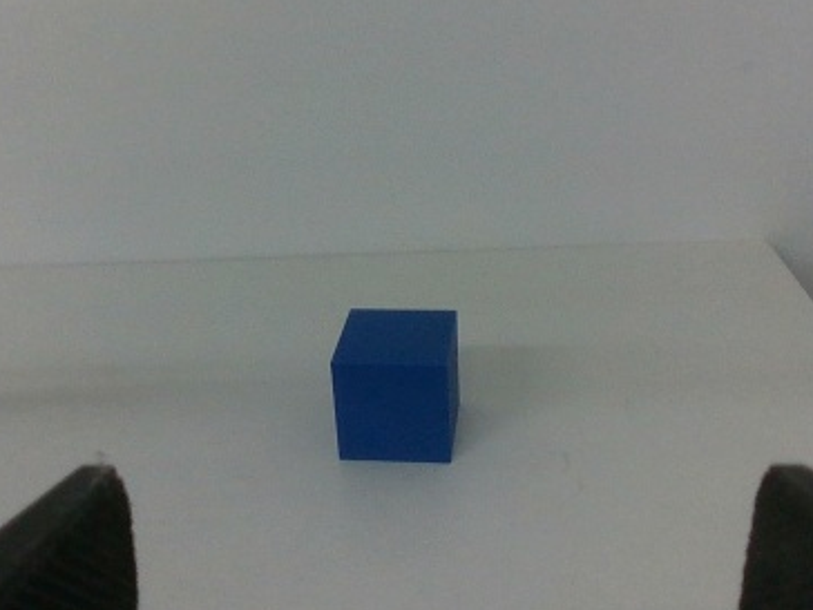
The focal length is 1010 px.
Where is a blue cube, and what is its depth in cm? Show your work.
Location: (396, 383)
Edge pixels: (395, 309), (395, 461)
Span in the image = 461 - 309 = 152 px
True span ~ 6.8 cm
Distance from the camera = focal length * true span / span in the image = 1010 * 6.8 / 152 = 45.2 cm
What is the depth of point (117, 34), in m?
0.602
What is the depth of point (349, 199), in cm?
64.4
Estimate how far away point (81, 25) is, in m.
0.601
